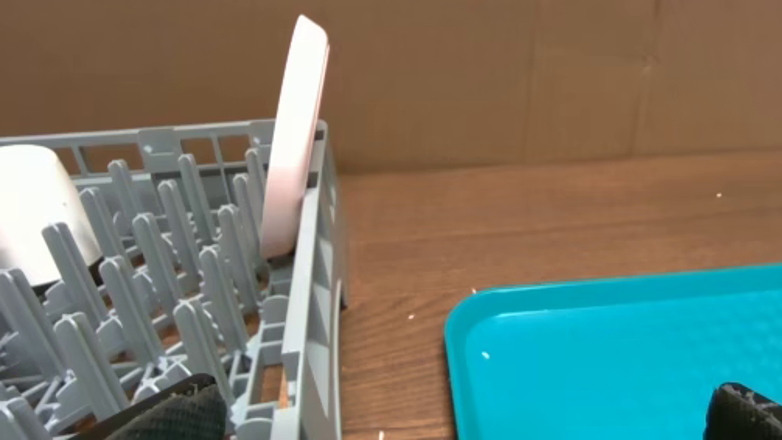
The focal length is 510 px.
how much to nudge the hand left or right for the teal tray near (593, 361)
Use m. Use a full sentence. The sideways correction needed to align the end effector with the teal tray near (593, 361) is 0.084 m to the right.
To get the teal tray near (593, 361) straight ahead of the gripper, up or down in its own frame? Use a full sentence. In gripper coordinates, the vertical direction toward the teal tray near (593, 361) is down.
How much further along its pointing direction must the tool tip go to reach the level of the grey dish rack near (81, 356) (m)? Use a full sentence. Moving straight along its axis, the tool tip reaches the level of the grey dish rack near (81, 356) after 0.115 m.
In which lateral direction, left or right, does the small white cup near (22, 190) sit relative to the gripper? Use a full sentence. With respect to the fingers, the small white cup near (22, 190) is located on the left.
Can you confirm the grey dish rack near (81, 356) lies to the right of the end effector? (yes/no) No.
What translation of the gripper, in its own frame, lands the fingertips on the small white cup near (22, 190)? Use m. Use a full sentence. Using the gripper's own axes, the move from the fingertips to the small white cup near (22, 190) is 0.299 m to the left, 0.056 m down and 0.240 m forward.
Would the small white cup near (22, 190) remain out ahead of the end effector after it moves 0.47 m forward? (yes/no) No.
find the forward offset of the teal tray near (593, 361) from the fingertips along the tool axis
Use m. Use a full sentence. The approach depth from the fingertips to the teal tray near (593, 361) is about 0.192 m.
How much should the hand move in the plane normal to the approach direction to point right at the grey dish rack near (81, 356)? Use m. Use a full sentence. The alignment correction needed for the grey dish rack near (81, 356) in the tool frame is 0.183 m to the left and 0.090 m down.
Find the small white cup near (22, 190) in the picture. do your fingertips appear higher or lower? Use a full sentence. The fingertips are lower in the picture.
